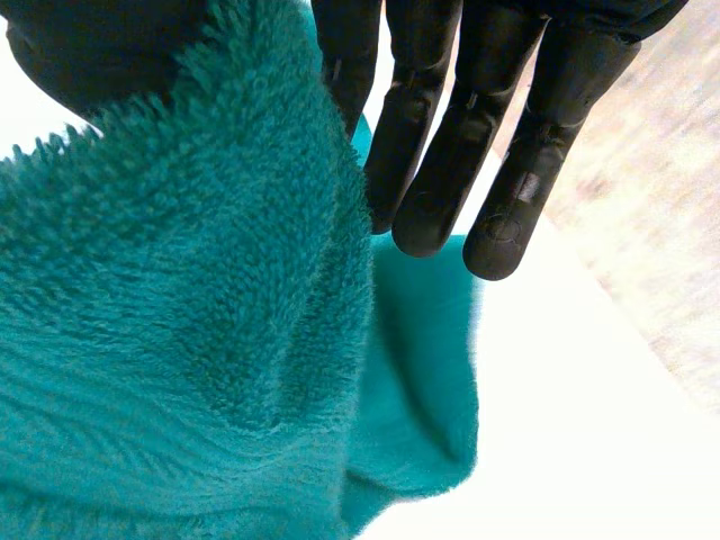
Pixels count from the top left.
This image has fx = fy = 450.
### The point at (491, 416) or the point at (645, 271), which one's closer?
the point at (491, 416)

### The point at (585, 195) or the point at (683, 99), which one's closer?
the point at (683, 99)

### The point at (584, 452) or the point at (640, 111), which one's closer?
the point at (584, 452)

### the depth at the point at (572, 410)?
39.6 centimetres

